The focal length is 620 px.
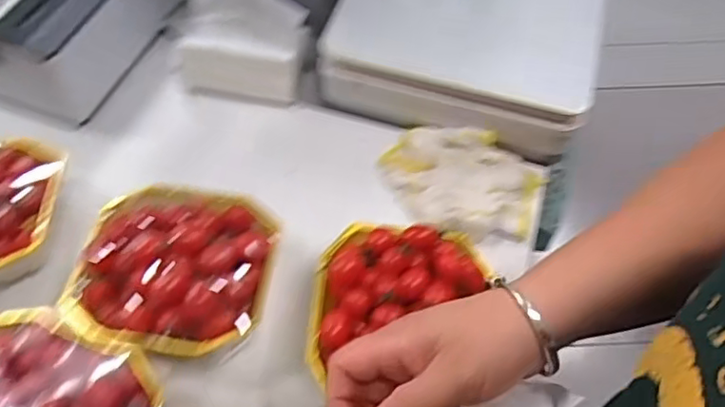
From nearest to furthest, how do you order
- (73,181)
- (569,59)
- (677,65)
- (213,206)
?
(213,206)
(73,181)
(569,59)
(677,65)

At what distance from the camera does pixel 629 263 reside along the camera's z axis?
1.108 ft

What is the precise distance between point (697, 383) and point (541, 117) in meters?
0.371

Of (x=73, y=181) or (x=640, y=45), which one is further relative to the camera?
(x=640, y=45)

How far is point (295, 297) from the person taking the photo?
1.782ft

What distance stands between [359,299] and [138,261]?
173 mm

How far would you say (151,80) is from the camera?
646 millimetres

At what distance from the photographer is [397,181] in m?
0.598

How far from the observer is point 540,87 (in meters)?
0.792

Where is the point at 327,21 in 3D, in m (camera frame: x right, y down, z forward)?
(-0.042, -0.218, 0.729)

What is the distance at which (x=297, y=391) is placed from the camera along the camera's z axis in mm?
499

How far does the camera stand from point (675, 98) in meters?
1.476

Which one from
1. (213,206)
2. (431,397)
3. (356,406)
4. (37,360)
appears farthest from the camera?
(213,206)

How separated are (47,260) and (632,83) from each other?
1.398m

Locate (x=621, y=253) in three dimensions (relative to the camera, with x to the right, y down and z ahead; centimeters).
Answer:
(14.1, 2.7, 34.2)

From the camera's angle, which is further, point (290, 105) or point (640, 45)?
point (640, 45)

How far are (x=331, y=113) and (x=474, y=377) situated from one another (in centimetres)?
38.9

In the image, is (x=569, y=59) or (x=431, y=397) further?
(x=569, y=59)

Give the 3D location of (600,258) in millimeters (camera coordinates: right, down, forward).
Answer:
(130, 30, 342)

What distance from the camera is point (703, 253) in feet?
1.102

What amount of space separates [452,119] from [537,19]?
0.204m

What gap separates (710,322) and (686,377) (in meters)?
0.023

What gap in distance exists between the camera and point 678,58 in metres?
1.533
